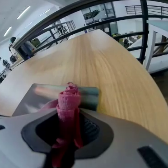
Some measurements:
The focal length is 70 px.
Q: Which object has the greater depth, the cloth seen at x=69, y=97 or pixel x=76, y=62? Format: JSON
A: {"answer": "pixel x=76, y=62"}
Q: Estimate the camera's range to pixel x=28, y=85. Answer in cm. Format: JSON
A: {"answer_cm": 22.4}
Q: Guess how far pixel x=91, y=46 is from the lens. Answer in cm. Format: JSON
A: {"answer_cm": 27.0}
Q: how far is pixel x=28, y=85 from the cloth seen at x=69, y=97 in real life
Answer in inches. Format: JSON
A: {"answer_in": 9.9}
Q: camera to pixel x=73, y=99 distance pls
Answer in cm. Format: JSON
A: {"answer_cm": 8.5}
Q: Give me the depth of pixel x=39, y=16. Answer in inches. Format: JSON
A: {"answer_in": 94.7}
